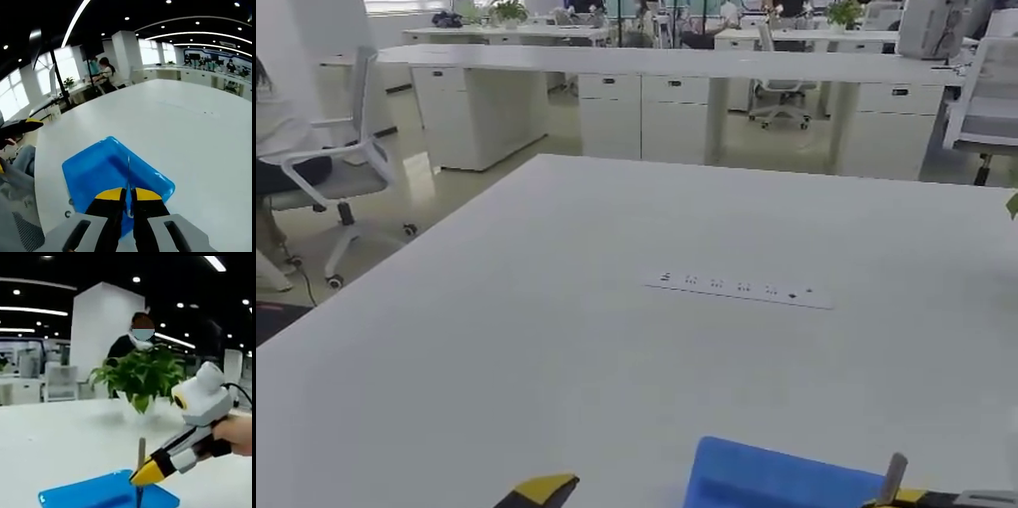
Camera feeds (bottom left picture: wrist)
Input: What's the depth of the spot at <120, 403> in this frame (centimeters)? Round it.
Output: Around 130 centimeters
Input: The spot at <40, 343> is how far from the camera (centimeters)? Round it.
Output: Around 510 centimeters
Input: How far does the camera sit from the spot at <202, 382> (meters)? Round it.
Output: Around 0.27 meters
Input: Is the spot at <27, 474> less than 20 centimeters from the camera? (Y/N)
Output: N
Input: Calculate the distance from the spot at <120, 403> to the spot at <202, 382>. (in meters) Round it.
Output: Around 1.05 meters
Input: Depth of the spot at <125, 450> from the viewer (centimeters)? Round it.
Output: Around 55 centimeters
